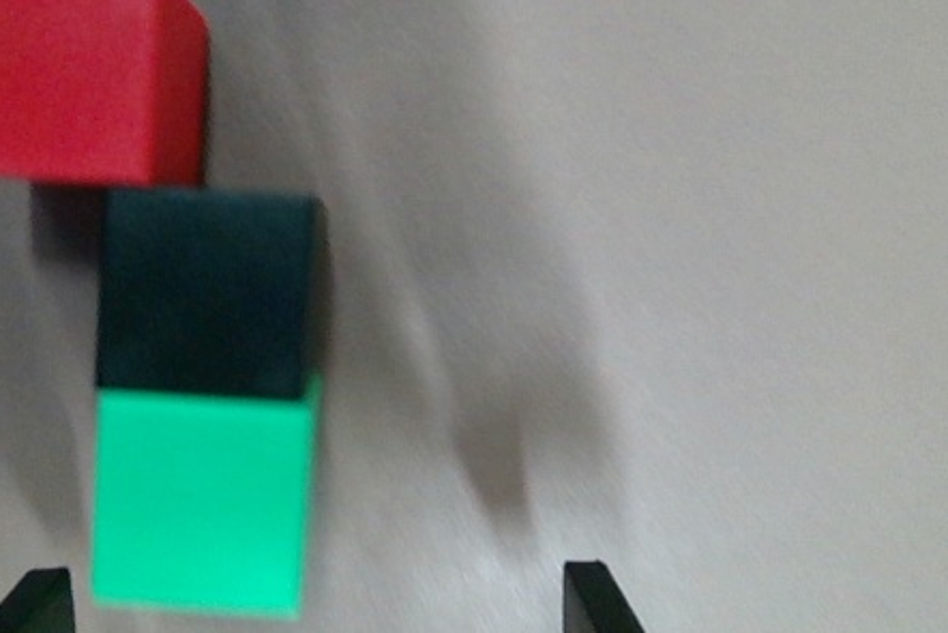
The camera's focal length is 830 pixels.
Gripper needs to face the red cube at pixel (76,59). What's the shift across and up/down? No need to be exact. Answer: 34 mm left, 96 mm up
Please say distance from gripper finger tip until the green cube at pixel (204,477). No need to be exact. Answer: 48 mm
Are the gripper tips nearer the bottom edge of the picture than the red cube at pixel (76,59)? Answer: yes
